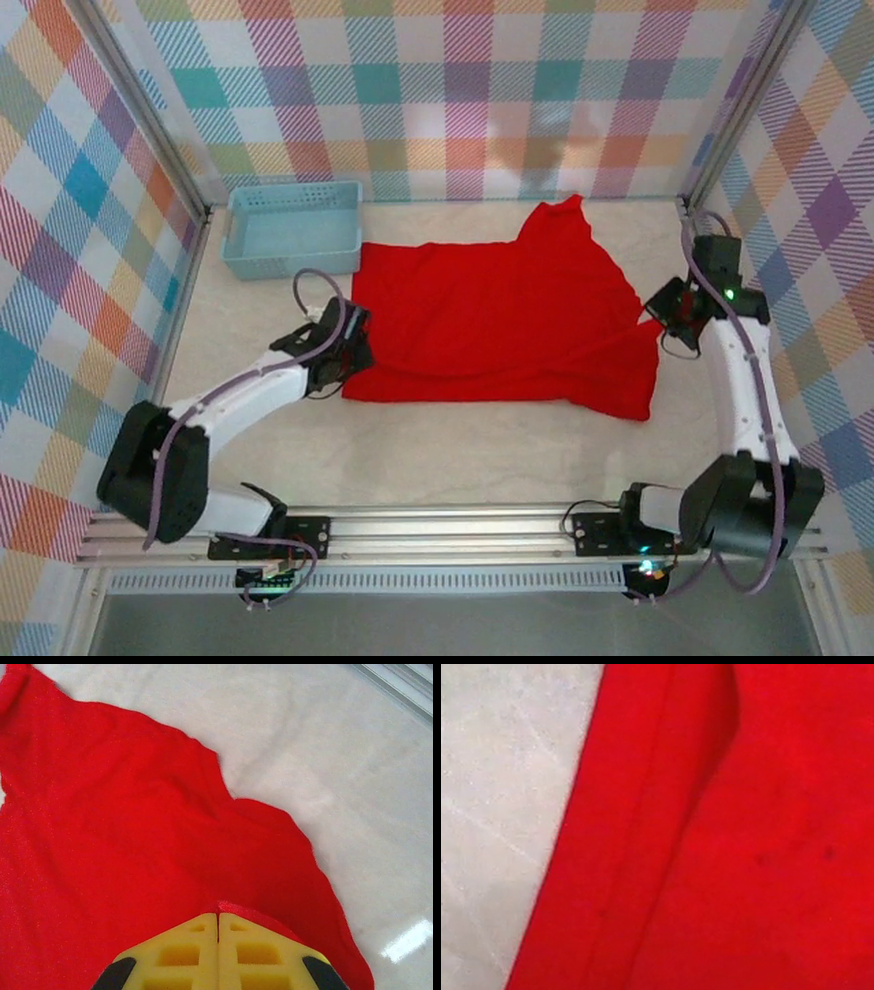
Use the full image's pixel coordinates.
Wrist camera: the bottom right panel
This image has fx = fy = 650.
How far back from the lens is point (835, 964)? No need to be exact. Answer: About 17 centimetres.
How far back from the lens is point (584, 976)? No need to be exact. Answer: About 16 centimetres.
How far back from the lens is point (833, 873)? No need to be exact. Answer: About 17 centimetres.
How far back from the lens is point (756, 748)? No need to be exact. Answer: About 17 centimetres.
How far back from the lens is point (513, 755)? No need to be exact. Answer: About 16 centimetres.
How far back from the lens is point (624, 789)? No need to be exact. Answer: About 17 centimetres.
